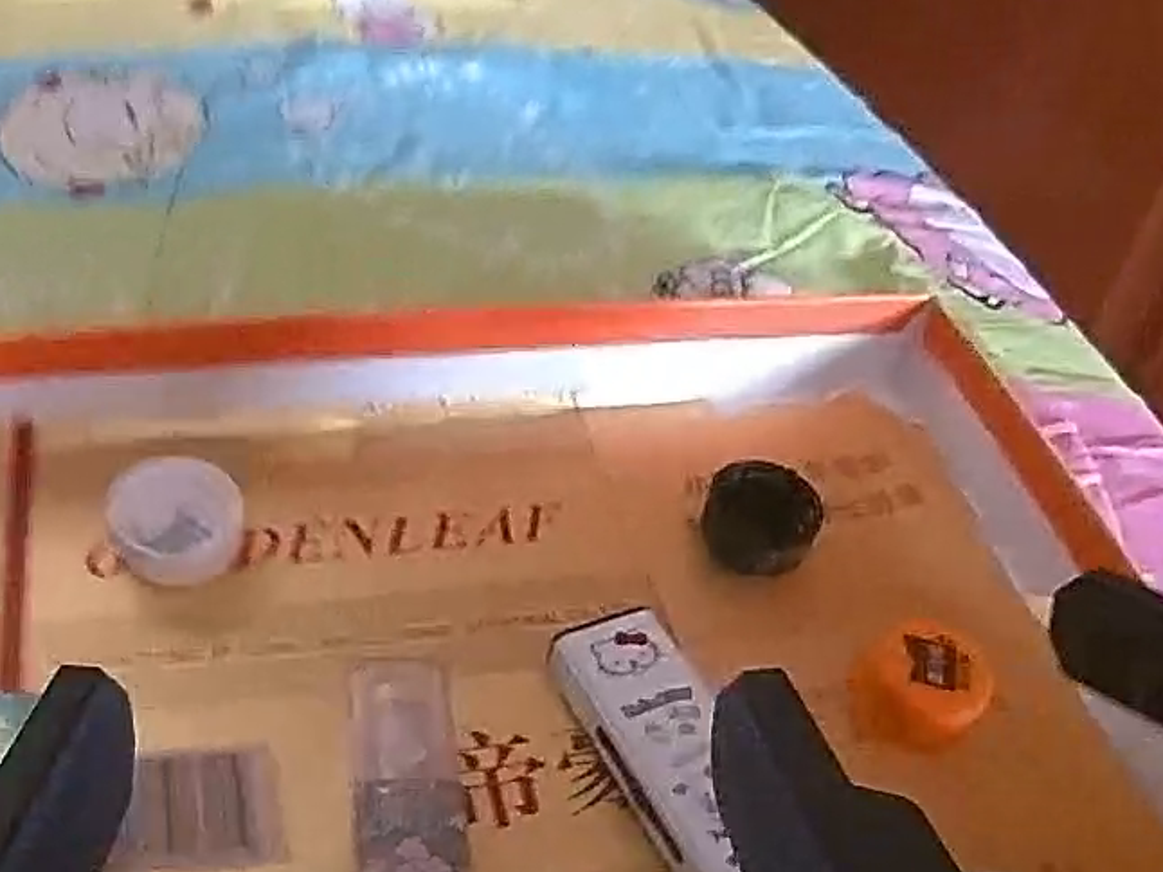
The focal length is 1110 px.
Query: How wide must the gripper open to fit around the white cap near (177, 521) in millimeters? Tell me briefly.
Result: Probably around 33 millimetres.
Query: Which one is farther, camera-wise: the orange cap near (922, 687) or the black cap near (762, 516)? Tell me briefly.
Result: The black cap is deeper.
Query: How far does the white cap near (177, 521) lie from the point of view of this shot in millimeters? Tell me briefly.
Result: I'd estimate 247 millimetres.
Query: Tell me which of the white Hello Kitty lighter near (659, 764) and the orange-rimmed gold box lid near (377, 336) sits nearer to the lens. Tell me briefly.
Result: The white Hello Kitty lighter is the nearer one.
